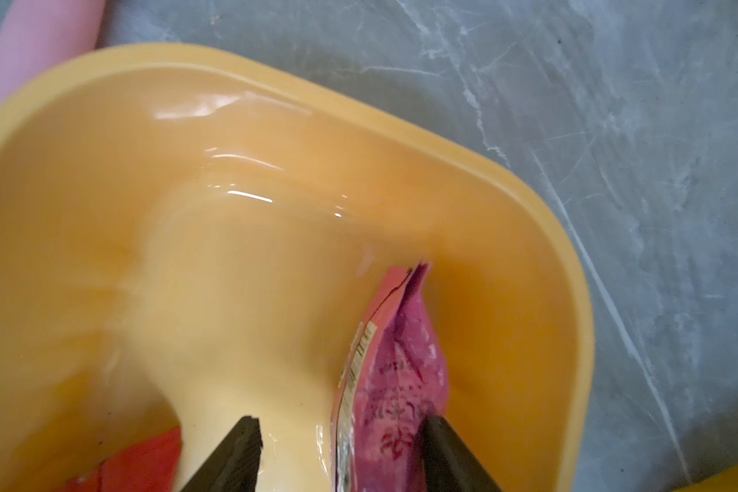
TCP correction for the red tea bag seen at <393, 386> ... 1.6 cm right, 2.0 cm up
